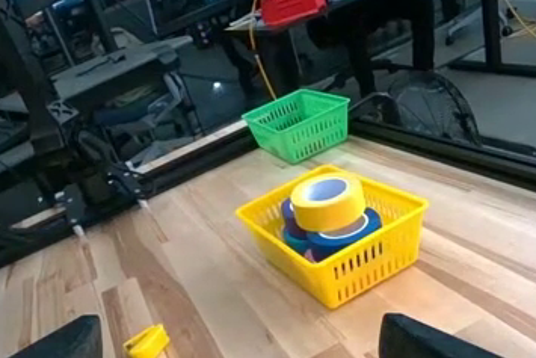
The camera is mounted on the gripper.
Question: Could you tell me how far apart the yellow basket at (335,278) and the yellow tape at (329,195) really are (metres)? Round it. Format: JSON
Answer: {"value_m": 0.08}

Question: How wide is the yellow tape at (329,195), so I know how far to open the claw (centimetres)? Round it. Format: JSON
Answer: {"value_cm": 6}

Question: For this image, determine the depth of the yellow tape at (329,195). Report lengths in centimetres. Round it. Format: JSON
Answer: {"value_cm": 43}

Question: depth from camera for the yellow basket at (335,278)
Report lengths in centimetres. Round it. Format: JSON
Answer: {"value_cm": 38}

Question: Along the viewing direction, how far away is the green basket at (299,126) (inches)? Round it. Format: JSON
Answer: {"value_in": 26}

